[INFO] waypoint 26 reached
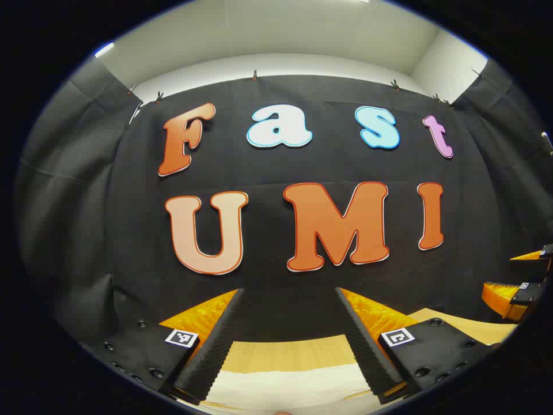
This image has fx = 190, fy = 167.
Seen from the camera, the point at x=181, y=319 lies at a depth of 81mm.
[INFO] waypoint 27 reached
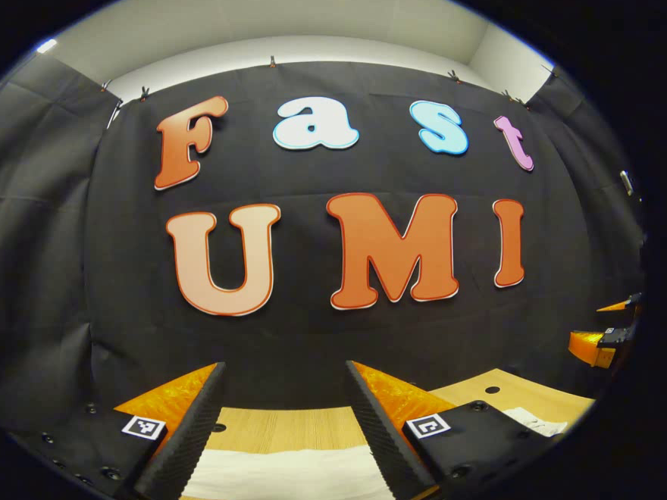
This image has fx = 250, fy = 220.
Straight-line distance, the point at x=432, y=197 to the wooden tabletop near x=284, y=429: 795mm.
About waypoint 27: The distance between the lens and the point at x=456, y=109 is 532mm.
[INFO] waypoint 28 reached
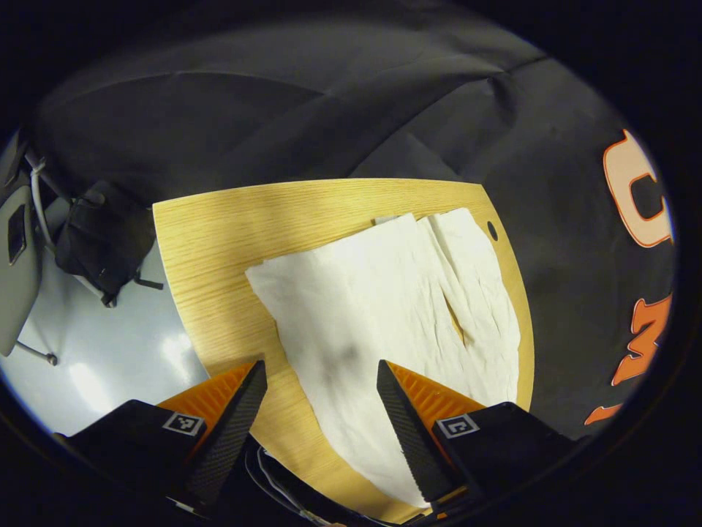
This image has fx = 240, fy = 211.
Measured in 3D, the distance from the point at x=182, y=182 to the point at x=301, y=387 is 589mm.
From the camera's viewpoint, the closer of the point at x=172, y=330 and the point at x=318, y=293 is the point at x=318, y=293.
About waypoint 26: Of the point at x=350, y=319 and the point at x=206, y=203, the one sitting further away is the point at x=206, y=203.
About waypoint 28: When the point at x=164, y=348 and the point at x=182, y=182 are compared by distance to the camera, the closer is the point at x=182, y=182.
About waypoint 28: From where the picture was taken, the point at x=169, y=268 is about 129mm away.
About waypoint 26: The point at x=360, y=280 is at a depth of 491mm.
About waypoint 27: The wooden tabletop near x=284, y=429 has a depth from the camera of 489mm.
